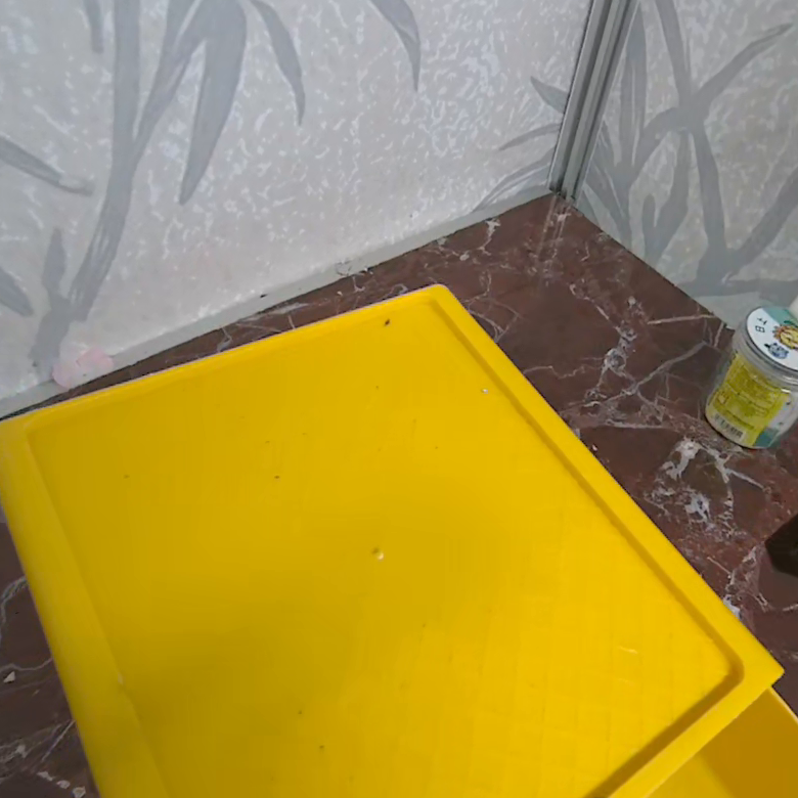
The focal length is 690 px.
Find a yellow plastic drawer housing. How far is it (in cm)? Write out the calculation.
Pixel: (371, 616)
Opposite edges: (91, 766), (687, 564)
Apparent size = √((687 − 91)² + (766 − 564)²) = 629 px
Physical size ≈ 18.7 cm
Distance from the camera = focal length × physical size / apparent size = 690 × 18.7 / 629 = 20.5 cm
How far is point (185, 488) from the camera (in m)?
0.23
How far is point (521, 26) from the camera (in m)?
0.68
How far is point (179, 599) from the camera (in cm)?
20.5
